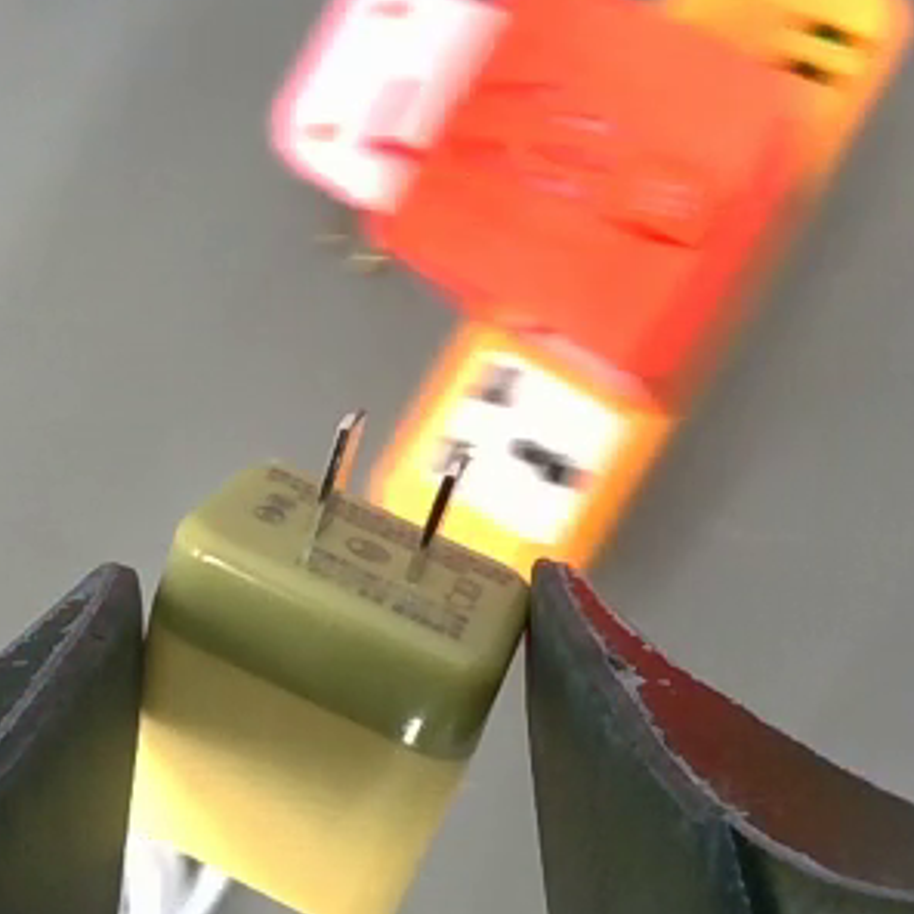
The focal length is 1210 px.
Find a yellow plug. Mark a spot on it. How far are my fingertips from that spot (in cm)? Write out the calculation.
Where the fingertips would meet: pixel (340, 595), depth ≈ 14.9 cm
Yellow plug: pixel (331, 643), depth ≈ 13.0 cm
Forward = object depth − fingertip depth = 13.0 − 14.9 = -1.9 cm
Right of the fingertips ≈ 0.0 cm
Down from the fingertips ≈ 0.3 cm
Straight-line distance = √(forward² + right² + down²) = √((-1.9)² + 0.0² + 0.3²) = 1.9 cm
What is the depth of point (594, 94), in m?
0.21
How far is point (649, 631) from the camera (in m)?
0.29
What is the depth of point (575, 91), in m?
0.22
